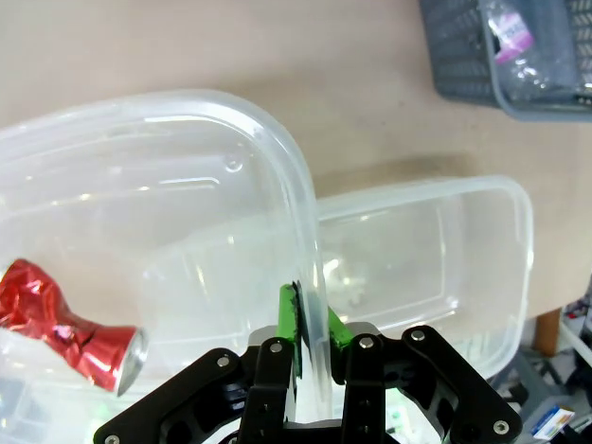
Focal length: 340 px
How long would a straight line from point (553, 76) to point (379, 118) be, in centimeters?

21.2 centimeters.

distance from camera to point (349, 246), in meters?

0.342 meters.

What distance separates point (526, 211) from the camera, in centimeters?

22.8 centimeters.

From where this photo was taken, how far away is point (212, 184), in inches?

11.6 inches.

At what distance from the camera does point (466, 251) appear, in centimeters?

34.7 centimeters.

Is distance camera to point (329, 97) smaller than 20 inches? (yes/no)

Yes.

